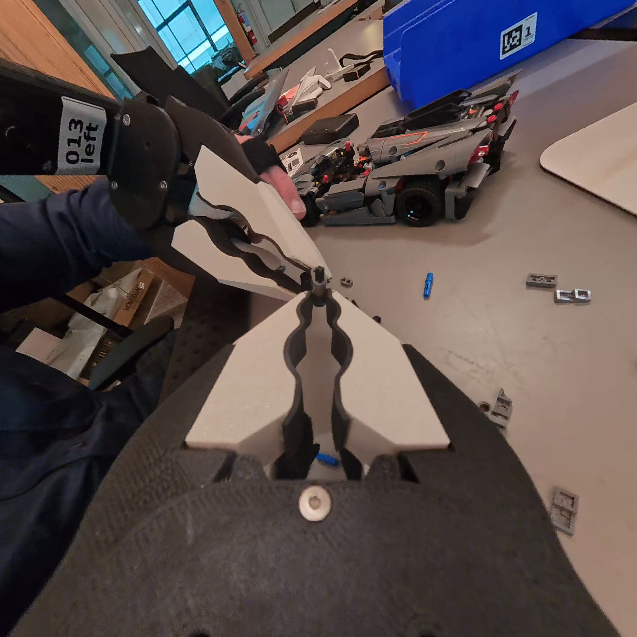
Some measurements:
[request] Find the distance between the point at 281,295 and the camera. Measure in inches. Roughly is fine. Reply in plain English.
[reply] Maybe 6 in.
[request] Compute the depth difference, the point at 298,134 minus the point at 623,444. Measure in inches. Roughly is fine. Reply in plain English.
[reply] The point at 298,134 is 19 in farther back.
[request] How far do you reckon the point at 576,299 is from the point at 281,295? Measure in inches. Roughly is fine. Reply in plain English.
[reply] ~7 in
